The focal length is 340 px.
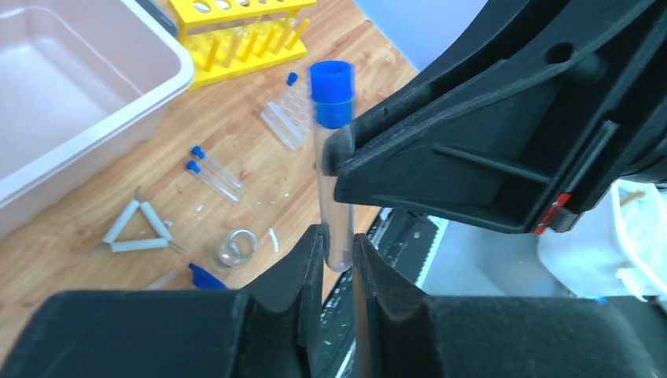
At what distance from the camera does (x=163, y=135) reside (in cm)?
44.2

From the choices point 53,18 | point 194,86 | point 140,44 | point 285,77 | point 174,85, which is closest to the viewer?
point 174,85

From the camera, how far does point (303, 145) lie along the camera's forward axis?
1.814ft

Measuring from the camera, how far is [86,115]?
0.40m

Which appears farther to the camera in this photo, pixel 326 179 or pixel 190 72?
pixel 190 72

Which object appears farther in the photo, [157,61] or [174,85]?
[157,61]

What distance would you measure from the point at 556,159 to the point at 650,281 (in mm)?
761

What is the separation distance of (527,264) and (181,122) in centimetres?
75.3

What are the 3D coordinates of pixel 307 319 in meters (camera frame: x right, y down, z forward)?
(-0.007, 0.030, 0.079)

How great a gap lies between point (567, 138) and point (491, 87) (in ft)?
0.12

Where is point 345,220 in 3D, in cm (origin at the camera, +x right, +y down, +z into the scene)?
(0.2, 1.1, 12.9)

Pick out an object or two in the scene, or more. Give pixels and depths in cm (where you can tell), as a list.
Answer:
- triangle [138,228]: 39.1 cm
- beaker [237,246]
- clear vial tray [287,118]
- blue-capped tube [338,227]: 13.0 cm

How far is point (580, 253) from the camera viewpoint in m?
0.71

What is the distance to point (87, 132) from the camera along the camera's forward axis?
0.27 meters

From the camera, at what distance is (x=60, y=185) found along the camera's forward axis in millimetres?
321

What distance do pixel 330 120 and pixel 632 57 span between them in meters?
0.09

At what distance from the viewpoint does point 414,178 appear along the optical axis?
11.6cm

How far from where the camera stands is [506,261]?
2.385ft
